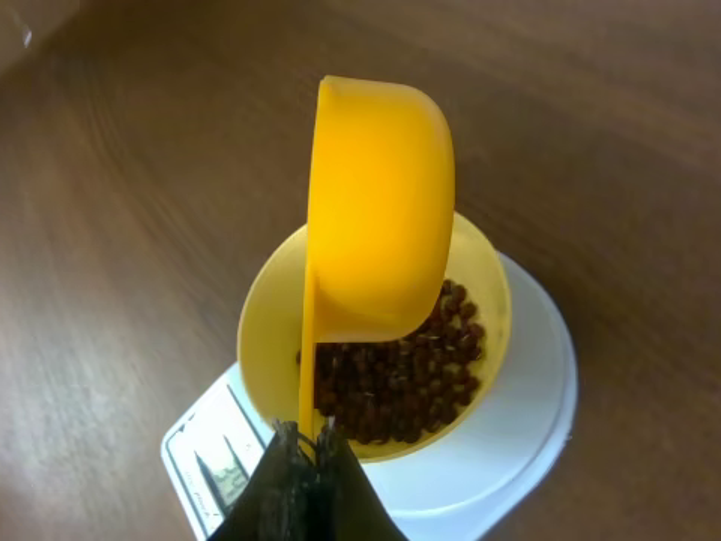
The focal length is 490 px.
point x=561, y=29 depth (from camera): 0.367 m
less depth (point x=116, y=211 vs point x=583, y=123): point x=583, y=123
farther object (point x=437, y=230 | point x=624, y=89): point x=624, y=89
